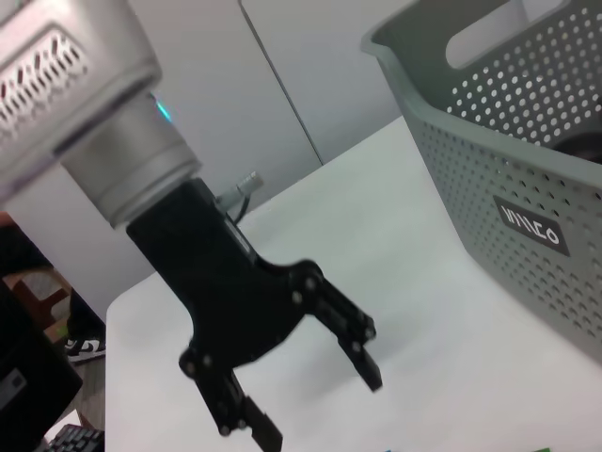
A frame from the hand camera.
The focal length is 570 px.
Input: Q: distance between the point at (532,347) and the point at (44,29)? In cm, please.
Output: 32.7 cm
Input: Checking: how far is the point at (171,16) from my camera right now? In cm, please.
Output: 67.7 cm
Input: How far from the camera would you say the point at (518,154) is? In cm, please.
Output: 26.3 cm
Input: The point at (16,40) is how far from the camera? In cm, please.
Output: 23.6 cm
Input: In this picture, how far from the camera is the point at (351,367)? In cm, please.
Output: 43.1 cm
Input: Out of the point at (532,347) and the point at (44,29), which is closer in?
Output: The point at (44,29)
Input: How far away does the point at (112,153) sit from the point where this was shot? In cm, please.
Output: 26.9 cm
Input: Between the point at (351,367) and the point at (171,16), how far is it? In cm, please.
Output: 47.3 cm
